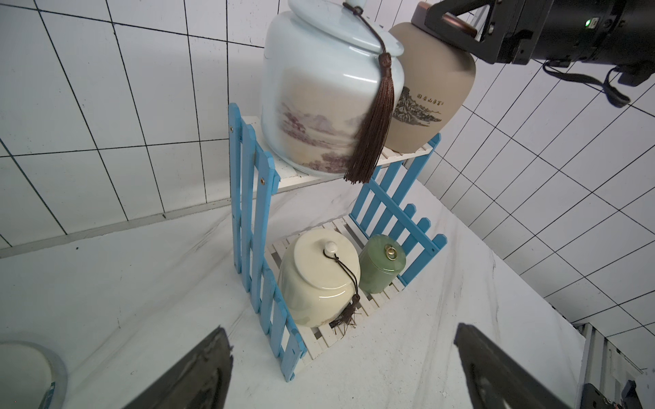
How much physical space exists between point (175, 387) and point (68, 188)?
0.464 meters

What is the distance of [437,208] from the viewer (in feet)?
2.494

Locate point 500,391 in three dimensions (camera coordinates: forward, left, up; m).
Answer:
(0.069, -0.049, -0.052)

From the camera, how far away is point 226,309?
37.1cm

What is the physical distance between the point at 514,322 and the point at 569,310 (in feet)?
0.841

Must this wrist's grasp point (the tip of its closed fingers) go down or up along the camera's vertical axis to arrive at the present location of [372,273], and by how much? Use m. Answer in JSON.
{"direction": "down", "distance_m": 0.064}

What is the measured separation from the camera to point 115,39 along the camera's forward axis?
28.2 cm

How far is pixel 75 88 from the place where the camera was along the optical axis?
0.290 meters

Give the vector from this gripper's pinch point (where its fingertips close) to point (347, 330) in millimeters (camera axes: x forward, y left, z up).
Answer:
(305, -18, -154)

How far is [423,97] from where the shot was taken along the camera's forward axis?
0.814 ft

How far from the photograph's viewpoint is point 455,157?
0.767 meters

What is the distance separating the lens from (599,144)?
0.531m

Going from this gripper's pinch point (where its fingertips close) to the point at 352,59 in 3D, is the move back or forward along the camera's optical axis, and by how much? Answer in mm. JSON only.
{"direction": "forward", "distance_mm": 63}

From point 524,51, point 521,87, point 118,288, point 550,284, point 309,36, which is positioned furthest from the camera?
point 550,284

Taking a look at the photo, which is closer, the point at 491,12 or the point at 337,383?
the point at 491,12

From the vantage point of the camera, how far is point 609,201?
542mm

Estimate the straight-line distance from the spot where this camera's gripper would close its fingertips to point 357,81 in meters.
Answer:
0.148

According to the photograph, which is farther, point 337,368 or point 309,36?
point 337,368

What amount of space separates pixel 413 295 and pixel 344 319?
0.645 feet

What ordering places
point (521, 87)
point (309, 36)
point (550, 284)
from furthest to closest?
point (550, 284) → point (521, 87) → point (309, 36)

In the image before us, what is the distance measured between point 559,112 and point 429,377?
64.9cm

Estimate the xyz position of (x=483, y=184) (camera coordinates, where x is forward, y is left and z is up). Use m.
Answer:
(0.726, -0.460, 0.061)

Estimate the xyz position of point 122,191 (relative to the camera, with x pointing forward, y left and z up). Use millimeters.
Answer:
(394, 369, 23)

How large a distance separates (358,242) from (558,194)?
0.547 metres

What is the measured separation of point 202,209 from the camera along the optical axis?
1.604ft

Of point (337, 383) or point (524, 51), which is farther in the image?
point (337, 383)

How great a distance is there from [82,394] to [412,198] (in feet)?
2.501
